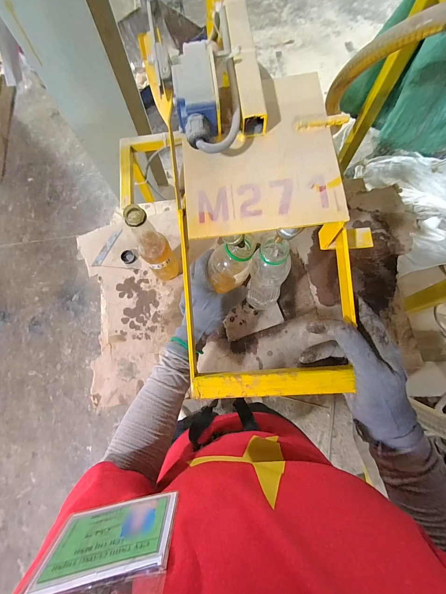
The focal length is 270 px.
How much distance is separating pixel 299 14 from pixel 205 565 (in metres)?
2.881

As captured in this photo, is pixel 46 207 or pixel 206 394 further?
pixel 46 207

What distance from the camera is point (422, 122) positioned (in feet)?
2.540

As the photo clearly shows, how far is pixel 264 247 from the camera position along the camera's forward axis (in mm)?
370

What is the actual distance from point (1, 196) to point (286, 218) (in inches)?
78.26

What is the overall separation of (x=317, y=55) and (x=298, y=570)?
2580 mm

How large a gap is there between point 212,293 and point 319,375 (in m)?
0.175

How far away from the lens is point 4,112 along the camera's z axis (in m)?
1.738

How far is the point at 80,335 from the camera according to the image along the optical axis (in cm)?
135.0

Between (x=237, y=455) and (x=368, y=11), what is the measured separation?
288.5cm

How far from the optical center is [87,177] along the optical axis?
1566 mm

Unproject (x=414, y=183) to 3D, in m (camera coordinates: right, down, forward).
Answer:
(0.672, -0.398, 0.984)

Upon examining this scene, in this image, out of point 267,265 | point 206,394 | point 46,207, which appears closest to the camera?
point 206,394

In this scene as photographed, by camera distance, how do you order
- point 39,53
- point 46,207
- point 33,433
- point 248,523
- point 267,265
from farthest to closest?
1. point 46,207
2. point 33,433
3. point 39,53
4. point 267,265
5. point 248,523

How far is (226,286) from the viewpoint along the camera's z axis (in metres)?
0.393

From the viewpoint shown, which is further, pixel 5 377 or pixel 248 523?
pixel 5 377

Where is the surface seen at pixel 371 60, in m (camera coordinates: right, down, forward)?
(0.269, -0.431, 0.514)

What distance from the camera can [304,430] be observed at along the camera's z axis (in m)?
1.181

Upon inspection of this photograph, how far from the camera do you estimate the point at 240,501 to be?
0.216 metres

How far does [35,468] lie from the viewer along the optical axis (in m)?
1.166

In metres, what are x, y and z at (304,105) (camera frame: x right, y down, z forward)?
(0.089, -0.210, 0.306)

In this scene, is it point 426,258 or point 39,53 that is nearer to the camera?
point 39,53

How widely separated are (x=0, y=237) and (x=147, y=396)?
173.0cm
